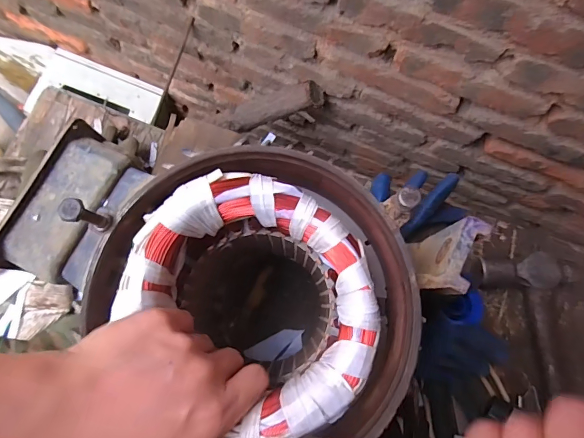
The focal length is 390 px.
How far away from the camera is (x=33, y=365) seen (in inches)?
7.65

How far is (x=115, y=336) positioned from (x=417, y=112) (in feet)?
2.065

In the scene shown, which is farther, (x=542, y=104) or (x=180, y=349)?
(x=542, y=104)

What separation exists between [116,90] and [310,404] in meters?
1.007

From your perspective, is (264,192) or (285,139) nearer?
(264,192)

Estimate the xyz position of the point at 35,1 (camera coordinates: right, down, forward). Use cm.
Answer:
(-56.5, -47.9, 85.1)

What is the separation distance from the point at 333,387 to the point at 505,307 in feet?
1.234

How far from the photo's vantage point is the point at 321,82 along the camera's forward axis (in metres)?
0.713

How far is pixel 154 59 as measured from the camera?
0.889 meters

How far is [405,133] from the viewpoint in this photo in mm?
775

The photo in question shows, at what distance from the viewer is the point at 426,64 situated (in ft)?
1.890

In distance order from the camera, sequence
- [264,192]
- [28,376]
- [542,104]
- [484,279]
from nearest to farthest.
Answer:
[28,376] < [264,192] < [484,279] < [542,104]

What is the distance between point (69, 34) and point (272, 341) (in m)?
0.911

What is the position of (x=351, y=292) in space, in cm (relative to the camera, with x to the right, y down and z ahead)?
(4.0, 4.9, 25.8)

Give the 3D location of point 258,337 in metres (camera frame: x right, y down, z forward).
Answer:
(-0.043, 0.155, 0.509)

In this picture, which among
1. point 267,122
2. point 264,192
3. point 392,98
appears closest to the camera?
point 264,192

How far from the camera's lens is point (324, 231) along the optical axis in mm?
265

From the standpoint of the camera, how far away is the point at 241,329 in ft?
1.669

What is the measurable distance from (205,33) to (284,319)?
1.795 feet

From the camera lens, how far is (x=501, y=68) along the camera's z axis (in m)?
0.534

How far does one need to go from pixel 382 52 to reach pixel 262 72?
0.268m

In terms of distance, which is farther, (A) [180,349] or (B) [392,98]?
(B) [392,98]

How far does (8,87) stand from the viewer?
1.278 m
